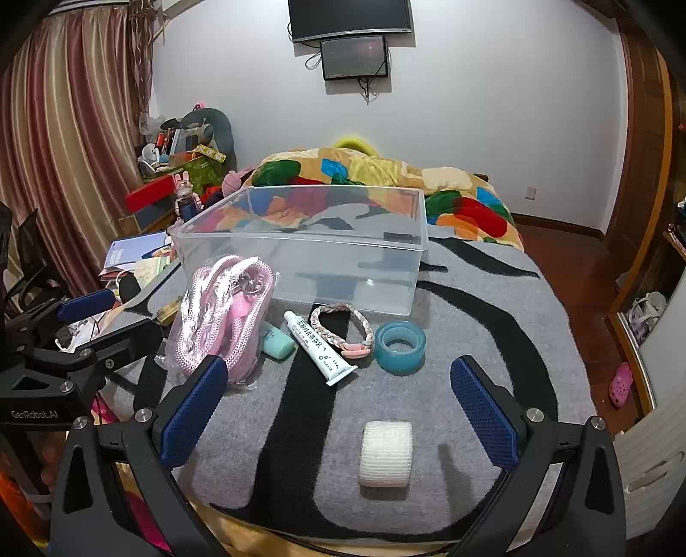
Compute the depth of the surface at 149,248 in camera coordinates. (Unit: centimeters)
79.0
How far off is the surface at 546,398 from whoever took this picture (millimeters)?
142
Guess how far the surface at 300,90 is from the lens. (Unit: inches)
54.9
